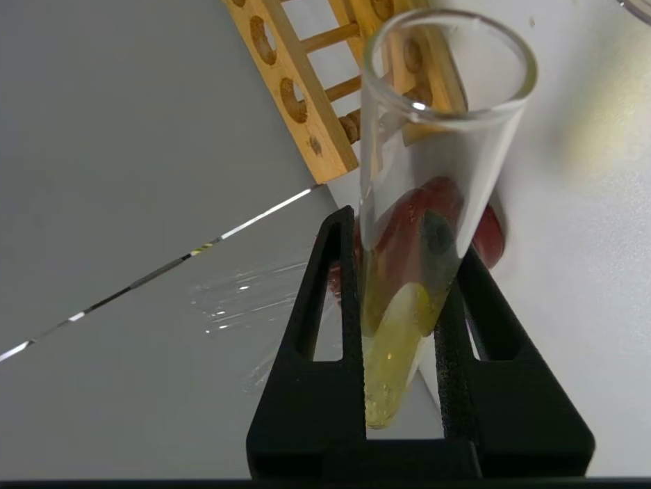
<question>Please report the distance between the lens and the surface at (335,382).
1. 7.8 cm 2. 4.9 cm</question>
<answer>1. 7.8 cm</answer>
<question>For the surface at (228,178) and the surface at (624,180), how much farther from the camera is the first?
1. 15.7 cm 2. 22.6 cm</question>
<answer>2. 22.6 cm</answer>
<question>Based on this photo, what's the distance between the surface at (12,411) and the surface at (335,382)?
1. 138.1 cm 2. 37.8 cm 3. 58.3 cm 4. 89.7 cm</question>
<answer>2. 37.8 cm</answer>
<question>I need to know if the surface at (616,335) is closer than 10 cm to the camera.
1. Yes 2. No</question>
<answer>2. No</answer>
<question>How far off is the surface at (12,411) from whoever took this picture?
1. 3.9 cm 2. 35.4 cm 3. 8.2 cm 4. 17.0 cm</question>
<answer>2. 35.4 cm</answer>
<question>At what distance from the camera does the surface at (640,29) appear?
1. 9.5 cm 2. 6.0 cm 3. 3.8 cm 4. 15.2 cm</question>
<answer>4. 15.2 cm</answer>
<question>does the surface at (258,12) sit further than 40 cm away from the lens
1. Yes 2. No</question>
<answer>2. No</answer>
